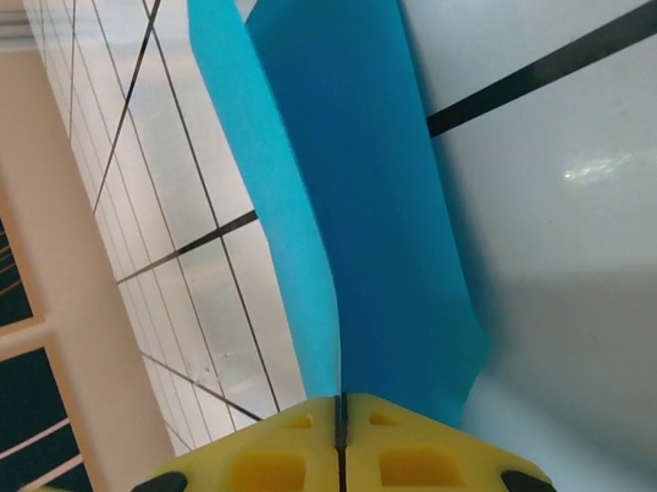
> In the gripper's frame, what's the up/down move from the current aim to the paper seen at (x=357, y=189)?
3.6 cm up
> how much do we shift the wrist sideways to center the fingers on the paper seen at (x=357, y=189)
0.3 cm to the right
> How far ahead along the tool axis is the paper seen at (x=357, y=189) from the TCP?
roughly 3.1 cm
